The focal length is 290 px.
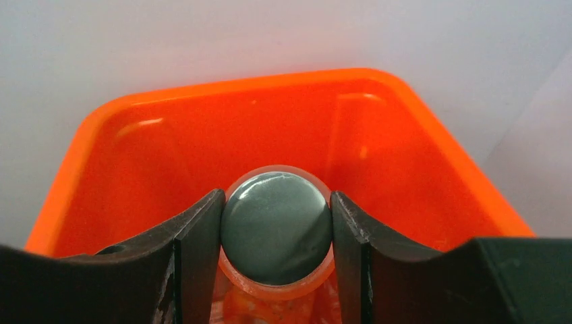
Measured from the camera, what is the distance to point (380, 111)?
298 mm

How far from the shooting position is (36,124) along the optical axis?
28.8cm

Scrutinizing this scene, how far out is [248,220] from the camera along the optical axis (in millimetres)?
136

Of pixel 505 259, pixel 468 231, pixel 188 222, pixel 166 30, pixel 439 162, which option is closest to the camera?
pixel 505 259

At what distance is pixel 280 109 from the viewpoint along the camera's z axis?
0.987ft

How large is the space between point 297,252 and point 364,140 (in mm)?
225

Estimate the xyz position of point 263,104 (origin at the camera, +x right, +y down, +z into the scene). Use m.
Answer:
(-0.028, -0.056, 0.293)

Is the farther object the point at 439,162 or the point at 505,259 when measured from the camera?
the point at 439,162

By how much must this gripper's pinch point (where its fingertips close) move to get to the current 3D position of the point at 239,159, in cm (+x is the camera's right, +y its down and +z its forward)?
(-5.3, -2.0, 18.7)

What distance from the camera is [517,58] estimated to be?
0.359 m

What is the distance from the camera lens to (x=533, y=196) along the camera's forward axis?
441mm

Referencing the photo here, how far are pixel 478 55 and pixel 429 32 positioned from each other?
8.5cm

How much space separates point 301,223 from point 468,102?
0.372 metres

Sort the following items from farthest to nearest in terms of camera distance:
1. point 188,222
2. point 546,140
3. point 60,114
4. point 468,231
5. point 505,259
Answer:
1. point 546,140
2. point 60,114
3. point 468,231
4. point 188,222
5. point 505,259

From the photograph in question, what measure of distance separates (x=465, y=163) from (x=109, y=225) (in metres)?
0.276

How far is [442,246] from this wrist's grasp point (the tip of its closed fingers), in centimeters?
16.0

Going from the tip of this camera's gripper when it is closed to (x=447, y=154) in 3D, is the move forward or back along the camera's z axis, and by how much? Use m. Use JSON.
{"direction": "forward", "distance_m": 0.075}

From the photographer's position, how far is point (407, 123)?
26.4 cm

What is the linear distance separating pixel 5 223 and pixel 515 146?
72.8 centimetres

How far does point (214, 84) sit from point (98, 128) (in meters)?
0.107

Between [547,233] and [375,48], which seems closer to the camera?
[375,48]

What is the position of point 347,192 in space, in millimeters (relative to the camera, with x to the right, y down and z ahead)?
(75, 43, 392)

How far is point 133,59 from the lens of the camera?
266 mm

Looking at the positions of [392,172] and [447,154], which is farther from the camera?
[392,172]

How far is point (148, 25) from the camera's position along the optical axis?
0.249m

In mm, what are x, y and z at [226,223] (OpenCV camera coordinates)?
(-30, 29, 135)

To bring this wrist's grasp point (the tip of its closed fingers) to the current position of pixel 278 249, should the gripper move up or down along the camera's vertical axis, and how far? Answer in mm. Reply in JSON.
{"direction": "down", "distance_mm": 22}
